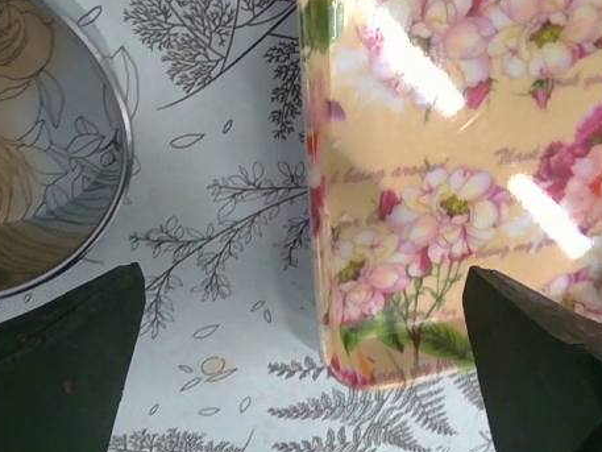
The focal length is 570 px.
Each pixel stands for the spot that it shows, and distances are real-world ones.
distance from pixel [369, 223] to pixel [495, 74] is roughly 6 cm
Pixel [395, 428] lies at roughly 22 cm from the camera.
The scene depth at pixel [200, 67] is 14 cm.
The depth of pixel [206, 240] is 16 cm.
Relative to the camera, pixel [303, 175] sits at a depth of 16 cm.
